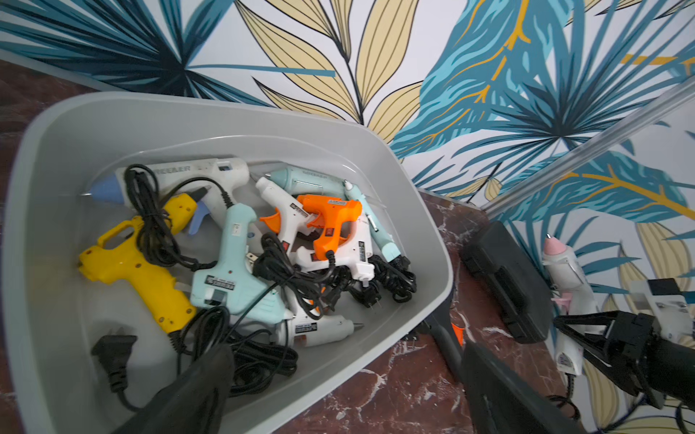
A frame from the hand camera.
how far past the spot at (241,63) is the spot at (633,135), depth-wise
Use inches. Answer in a sentence. -> Behind the spot at (241,63), at a greater camera distance, sits the spot at (633,135), by 8.7 inches.
The held glue gun at (567,271) and the spot at (601,72): which one is nearer to the camera? Answer in a sentence. -> The held glue gun at (567,271) and the spot at (601,72) differ in depth, and the closer of them is the held glue gun at (567,271).
Now determine: the spot at (544,236) or the spot at (145,184), which is farther from the camera? Answer in a sentence. -> Ranking the spot at (544,236) and the spot at (145,184) by depth, the farther comes out as the spot at (544,236).
20 inches — is the spot at (58,132) closer than that to the camera? Write 1 for yes and 0 for no. -> 1
Find the depth of the spot at (581,166). Use inches. Answer in a sentence. -> From the look of it, the spot at (581,166) is 26.0 inches from the camera.
What is the true 3D distance from the spot at (601,72) to the held glue gun at (567,271)? Use inches. Answer in a sentence. -> In the real scene, the spot at (601,72) and the held glue gun at (567,271) are separated by 15.0 inches, point to point.
